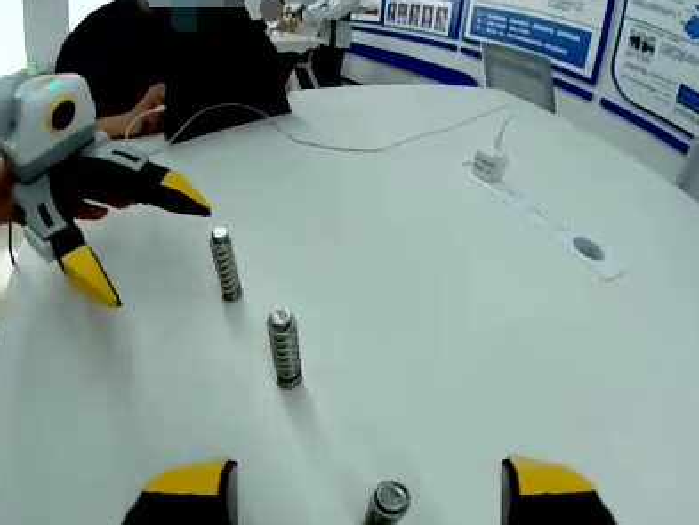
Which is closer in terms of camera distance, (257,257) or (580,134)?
(257,257)

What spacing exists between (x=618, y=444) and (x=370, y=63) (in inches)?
165.79

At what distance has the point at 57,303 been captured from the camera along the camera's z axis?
25.5 cm

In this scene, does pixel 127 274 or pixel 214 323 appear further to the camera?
pixel 127 274

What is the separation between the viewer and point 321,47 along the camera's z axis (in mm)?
2171

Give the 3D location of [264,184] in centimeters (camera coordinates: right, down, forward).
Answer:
(-9.9, -9.1, 42.0)

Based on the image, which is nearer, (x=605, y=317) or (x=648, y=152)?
(x=605, y=317)

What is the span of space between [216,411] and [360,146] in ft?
1.375

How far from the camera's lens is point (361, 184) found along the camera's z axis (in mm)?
427

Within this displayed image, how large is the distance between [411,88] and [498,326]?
80.6 centimetres

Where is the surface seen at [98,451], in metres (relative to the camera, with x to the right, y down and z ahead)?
(-0.152, 0.109, 0.167)

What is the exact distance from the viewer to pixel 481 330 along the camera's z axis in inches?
10.24

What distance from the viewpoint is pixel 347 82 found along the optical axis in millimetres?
4173

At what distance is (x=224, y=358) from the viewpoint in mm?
230

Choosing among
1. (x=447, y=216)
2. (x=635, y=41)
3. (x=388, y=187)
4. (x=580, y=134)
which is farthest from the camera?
(x=635, y=41)

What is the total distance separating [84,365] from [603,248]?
514 millimetres

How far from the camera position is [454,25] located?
251.2cm

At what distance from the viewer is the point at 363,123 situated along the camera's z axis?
1.993 ft

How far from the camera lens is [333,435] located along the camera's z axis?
0.635 ft

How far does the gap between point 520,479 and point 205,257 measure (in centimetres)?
29.5

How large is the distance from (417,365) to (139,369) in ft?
0.610

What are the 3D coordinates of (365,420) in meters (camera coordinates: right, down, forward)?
(0.009, 0.091, 0.202)

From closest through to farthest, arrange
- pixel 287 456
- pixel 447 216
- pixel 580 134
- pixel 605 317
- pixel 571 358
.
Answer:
pixel 287 456
pixel 571 358
pixel 605 317
pixel 447 216
pixel 580 134
